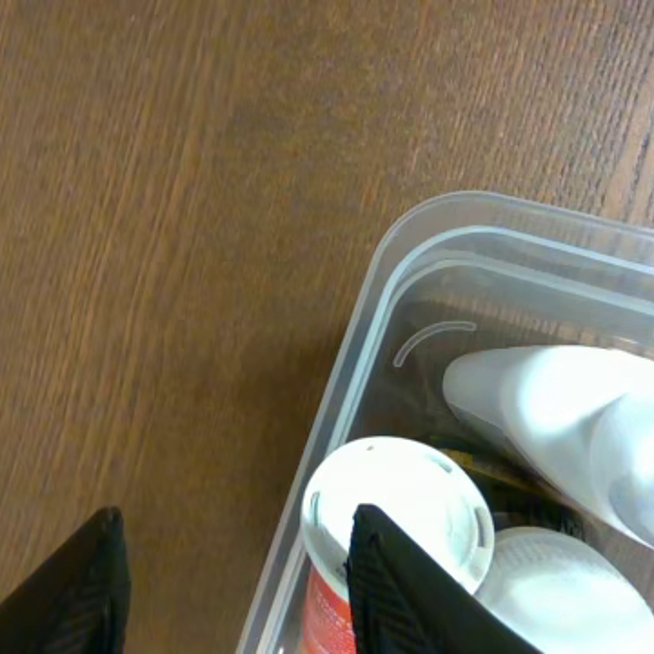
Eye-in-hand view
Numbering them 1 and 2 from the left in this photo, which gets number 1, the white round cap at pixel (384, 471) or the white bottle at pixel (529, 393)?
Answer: The white round cap
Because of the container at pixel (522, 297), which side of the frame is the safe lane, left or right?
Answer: Left
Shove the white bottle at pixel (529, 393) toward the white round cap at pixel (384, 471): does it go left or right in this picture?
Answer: Left
